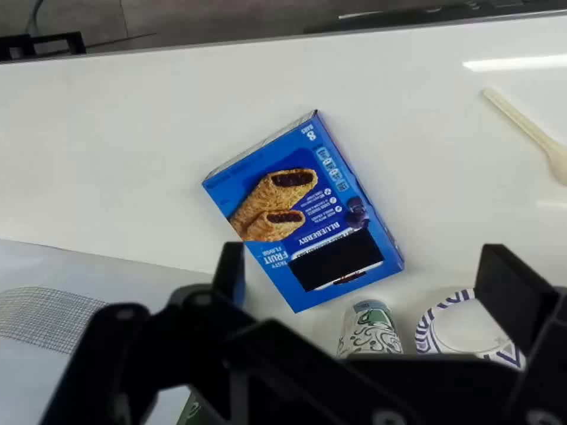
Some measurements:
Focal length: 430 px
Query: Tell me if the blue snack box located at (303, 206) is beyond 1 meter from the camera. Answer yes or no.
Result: no
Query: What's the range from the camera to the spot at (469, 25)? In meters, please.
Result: 0.40 meters
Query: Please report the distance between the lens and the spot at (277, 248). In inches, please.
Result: 19 inches
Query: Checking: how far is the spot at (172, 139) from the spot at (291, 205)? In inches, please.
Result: 6 inches
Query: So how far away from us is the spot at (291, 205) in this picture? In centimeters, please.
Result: 47 centimeters
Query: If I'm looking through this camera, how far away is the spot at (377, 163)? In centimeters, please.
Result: 47 centimeters
